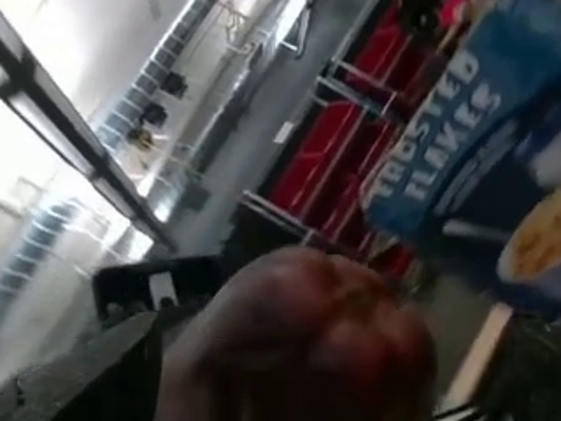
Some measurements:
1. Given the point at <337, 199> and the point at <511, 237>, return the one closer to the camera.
point at <511, 237>
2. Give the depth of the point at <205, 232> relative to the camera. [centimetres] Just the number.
463.0
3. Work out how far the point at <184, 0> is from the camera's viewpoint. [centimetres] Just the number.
401.8
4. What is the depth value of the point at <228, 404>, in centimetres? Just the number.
10.7
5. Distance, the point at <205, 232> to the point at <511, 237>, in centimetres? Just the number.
427.2
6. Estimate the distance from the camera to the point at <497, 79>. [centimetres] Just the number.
37.8
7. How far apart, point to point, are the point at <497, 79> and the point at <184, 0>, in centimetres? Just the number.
397.5
